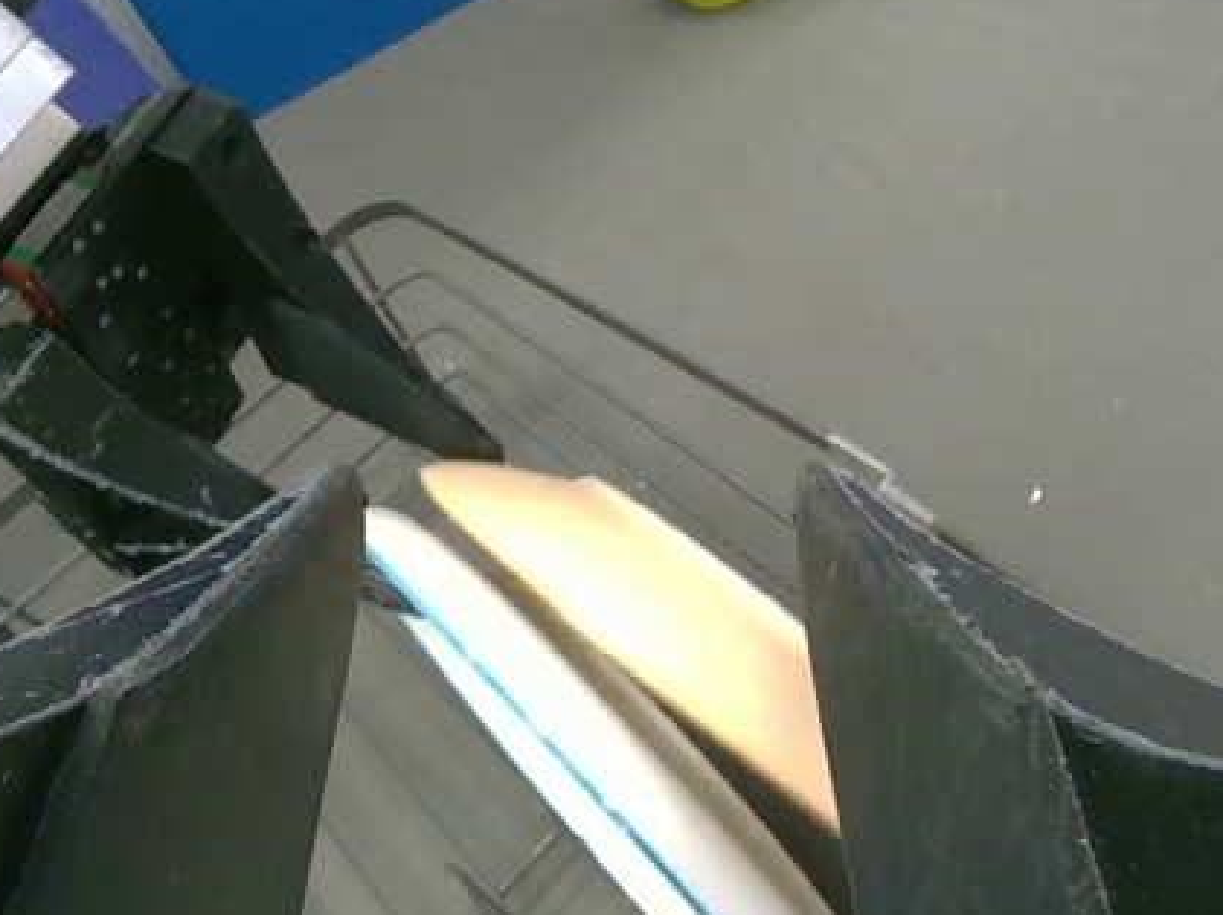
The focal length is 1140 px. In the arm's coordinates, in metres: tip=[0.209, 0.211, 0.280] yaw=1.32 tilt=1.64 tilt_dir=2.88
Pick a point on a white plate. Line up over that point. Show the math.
White plate: pixel (681, 843)
Going straight down, the gripper lands at: (717, 750)
Offset right in the image ≈ -0.006 m
Offset up in the image ≈ -0.018 m
Image right, in the arm's axes = (cos(yaw), sin(yaw)) = (cos(1.32), sin(1.32)) = (0.248, 0.969)
Image up, in the arm's axes = (-sin(yaw), cos(yaw)) = (-0.969, 0.248)
Move = offset right × image right + offset up × image up = -0.006 × (0.248, 0.969) + (-0.018) × (-0.969, 0.248) = (0.016, -0.010) m
Goal = tip + move = (0.209, 0.211) + (0.016, -0.010) = (0.225, 0.201) m
Length of the move = √(0.016² + (-0.010)²) = 0.019 m
Lined up to begin with (within 0.02 m)? 0.019 < 0.02, so yes
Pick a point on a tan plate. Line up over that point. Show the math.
Tan plate: pixel (628, 582)
Going straight down, the gripper lands at: (717, 750)
Offset right in the image ≈ -0.014 m
Offset up in the image ≈ 0.035 m
Image right, in the arm's axes = (cos(yaw), sin(yaw)) = (cos(1.32), sin(1.32)) = (0.248, 0.969)
Image up, in the arm's axes = (-sin(yaw), cos(yaw)) = (-0.969, 0.248)
Move = offset right × image right + offset up × image up = -0.014 × (0.248, 0.969) + 0.035 × (-0.969, 0.248) = (-0.037, -0.005) m
Goal = tip + move = (0.209, 0.211) + (-0.037, -0.005) = (0.172, 0.206) m
Length of the move = √((-0.037)² + (-0.005)²) = 0.037 m
Lined up to begin with (within 0.02 m)? 0.037 ≥ 0.02, so no
